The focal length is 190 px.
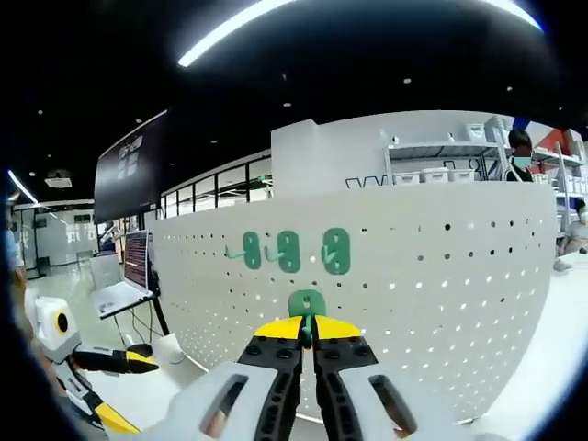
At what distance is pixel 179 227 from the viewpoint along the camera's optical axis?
299 millimetres

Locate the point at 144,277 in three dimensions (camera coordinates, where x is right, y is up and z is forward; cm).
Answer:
(-60.9, -19.5, 53.4)

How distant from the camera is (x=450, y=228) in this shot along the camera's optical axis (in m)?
0.134

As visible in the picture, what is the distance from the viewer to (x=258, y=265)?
8.70 inches

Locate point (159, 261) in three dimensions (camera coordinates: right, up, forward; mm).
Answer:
(-345, -84, 361)

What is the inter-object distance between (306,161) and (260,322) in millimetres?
2666

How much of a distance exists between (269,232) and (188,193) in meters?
5.442

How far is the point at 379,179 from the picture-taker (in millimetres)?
2356

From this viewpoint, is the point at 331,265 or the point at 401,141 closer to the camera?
the point at 331,265

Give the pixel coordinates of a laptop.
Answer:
(127, 280)

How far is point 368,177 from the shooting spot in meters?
2.392

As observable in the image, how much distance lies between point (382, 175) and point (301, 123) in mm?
1434

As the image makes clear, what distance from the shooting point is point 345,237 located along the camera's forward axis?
176mm

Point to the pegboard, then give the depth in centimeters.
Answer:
(414,303), 15.1 centimeters

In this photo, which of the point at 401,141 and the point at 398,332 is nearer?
the point at 398,332

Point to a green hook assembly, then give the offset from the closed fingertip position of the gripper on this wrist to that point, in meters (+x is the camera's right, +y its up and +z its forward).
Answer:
[307,302], offset (-0.010, 0.004, -0.004)

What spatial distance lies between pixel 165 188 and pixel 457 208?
6464mm

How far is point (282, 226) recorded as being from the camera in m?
0.203

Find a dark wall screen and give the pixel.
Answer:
(129, 179)

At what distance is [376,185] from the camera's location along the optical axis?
2.395 meters

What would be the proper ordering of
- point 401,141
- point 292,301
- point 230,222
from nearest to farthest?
1. point 292,301
2. point 230,222
3. point 401,141
